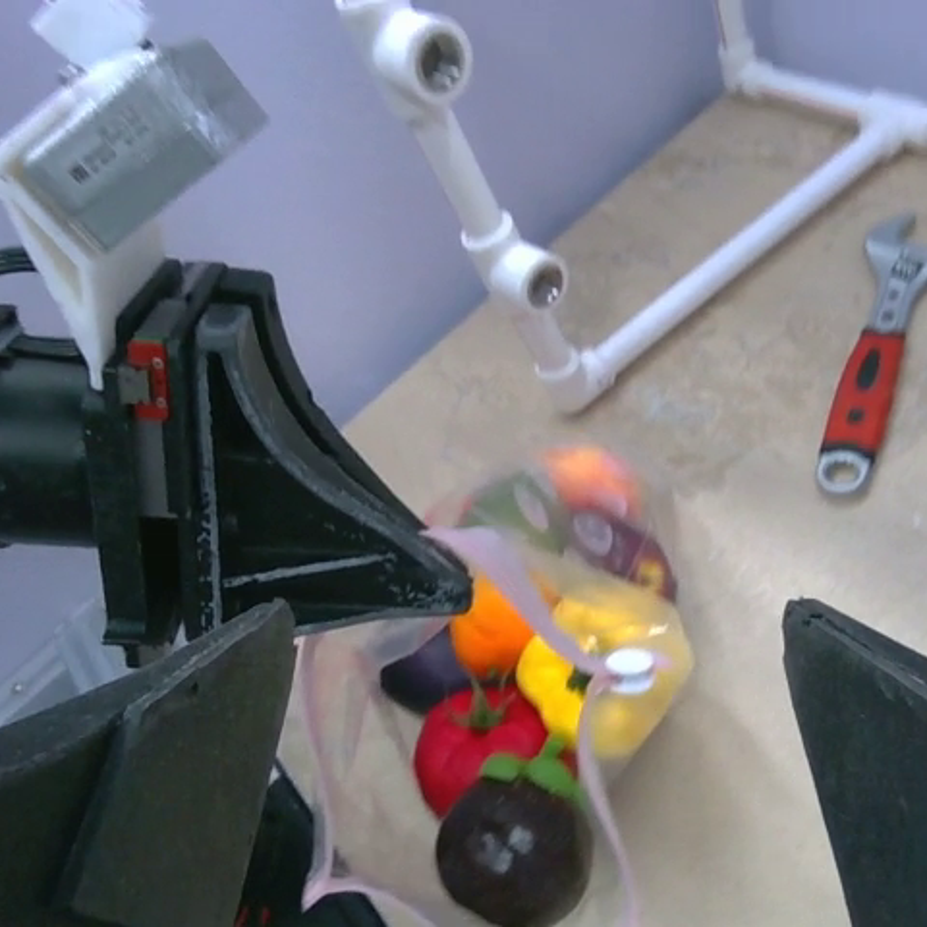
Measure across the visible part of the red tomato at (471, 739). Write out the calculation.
Physical size ~ 6.5 cm
Opposite edges: (415, 775), (529, 703)
Apparent size = sqrt((529 - 415)**2 + (775 - 703)**2) = 135 px
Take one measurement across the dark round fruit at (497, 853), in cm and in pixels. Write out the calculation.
Physical size ~ 6.1 cm
Opposite edges: (437, 853), (591, 853)
Apparent size = 591 - 437 = 154 px
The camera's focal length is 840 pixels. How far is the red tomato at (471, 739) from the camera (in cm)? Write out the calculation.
Depth = focal length * physical size / apparent size = 840 * 6.5 / 135 = 40.4 cm
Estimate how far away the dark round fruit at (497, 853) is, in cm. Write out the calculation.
Depth = focal length * physical size / apparent size = 840 * 6.1 / 154 = 33.3 cm
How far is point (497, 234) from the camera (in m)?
0.503
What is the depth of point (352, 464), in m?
0.257
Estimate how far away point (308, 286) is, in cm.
67.8
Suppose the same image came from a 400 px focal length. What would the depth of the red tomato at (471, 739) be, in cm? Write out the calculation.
Depth = focal length * physical size / apparent size = 400 * 6.5 / 135 = 19.3 cm
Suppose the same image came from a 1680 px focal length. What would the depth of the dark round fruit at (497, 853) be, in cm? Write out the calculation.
Depth = focal length * physical size / apparent size = 1680 * 6.1 / 154 = 66.5 cm
